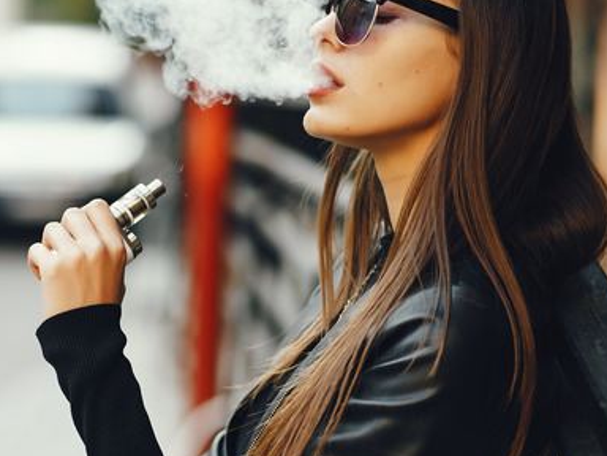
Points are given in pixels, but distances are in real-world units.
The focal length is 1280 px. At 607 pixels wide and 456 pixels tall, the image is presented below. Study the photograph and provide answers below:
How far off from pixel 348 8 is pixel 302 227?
2.40 meters

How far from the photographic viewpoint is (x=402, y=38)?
1534 mm

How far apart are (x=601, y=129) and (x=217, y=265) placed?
3304 mm

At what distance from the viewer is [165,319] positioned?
9.30m

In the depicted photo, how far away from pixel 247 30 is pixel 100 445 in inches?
34.4

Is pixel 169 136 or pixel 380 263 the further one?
pixel 169 136

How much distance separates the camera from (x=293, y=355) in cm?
166

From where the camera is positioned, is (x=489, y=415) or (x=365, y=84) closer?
(x=489, y=415)

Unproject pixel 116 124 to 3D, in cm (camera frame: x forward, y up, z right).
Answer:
(1356, 111, -200)

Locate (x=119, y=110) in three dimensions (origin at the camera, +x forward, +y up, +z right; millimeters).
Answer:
(13681, 1268, -1979)

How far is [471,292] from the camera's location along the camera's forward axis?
136cm

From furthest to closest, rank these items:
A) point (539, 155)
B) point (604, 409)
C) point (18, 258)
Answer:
point (18, 258)
point (539, 155)
point (604, 409)

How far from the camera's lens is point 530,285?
1421 mm

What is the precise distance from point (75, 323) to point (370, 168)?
19.9 inches

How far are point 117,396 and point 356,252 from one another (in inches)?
18.0

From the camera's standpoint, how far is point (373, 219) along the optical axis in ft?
5.97

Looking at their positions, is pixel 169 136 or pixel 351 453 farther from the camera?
pixel 169 136

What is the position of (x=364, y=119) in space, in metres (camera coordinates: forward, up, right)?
(1.57, 0.13, 0.07)

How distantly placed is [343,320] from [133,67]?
14.8 m

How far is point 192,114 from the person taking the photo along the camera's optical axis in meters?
6.22

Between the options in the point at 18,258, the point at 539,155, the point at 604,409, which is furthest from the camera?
the point at 18,258

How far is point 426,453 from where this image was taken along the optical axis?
1307 mm

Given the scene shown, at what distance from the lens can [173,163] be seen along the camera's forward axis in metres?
9.78
